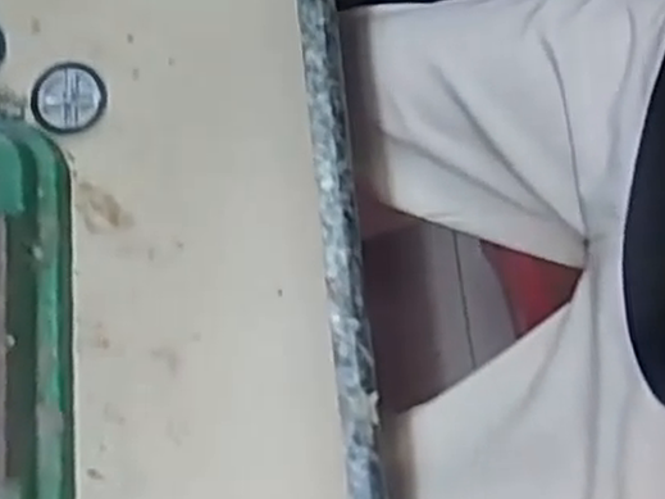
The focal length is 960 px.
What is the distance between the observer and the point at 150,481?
1.114 feet

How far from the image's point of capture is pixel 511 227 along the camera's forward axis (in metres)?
0.585

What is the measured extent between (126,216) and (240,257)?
4.5 cm

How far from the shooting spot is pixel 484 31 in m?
0.555

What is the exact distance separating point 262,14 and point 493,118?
23.3 cm

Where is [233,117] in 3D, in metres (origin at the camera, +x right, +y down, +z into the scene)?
(-0.037, -0.050, 0.360)

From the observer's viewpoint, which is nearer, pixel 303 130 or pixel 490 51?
pixel 303 130

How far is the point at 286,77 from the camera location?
36.1cm

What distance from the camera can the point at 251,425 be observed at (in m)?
0.341

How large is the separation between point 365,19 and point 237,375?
0.325m

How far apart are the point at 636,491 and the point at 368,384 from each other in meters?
0.174

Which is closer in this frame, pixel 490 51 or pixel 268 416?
pixel 268 416

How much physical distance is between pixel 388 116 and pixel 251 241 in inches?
9.63

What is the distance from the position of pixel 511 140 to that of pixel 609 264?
0.325 ft

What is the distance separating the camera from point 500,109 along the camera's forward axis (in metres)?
0.561

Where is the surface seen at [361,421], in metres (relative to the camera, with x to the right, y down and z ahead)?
(0.010, 0.057, 0.340)

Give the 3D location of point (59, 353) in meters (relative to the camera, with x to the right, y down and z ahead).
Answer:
(-0.093, 0.034, 0.338)

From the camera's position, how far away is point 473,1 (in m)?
0.593

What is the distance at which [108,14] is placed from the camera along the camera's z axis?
0.369 m

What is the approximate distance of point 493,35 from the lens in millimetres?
552
